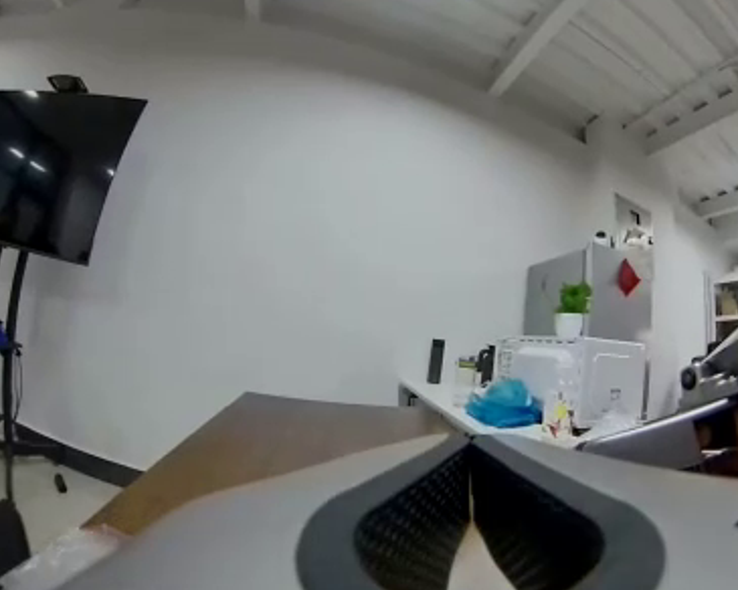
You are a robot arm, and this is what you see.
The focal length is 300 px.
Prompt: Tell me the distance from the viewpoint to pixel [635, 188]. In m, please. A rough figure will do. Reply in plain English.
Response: The depth of pixel [635, 188] is 1.6 metres.

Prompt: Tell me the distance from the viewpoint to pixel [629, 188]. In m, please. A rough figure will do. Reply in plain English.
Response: The depth of pixel [629, 188] is 1.6 metres.

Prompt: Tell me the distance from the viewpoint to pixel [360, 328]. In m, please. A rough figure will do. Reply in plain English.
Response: The depth of pixel [360, 328] is 1.5 metres.

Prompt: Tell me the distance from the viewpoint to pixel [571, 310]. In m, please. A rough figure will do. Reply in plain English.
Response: The depth of pixel [571, 310] is 0.8 metres.

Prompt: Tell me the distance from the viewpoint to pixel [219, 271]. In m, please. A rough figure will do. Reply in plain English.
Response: The depth of pixel [219, 271] is 1.4 metres.

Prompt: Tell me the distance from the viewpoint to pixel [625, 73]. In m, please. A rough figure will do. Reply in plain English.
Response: The depth of pixel [625, 73] is 1.3 metres.

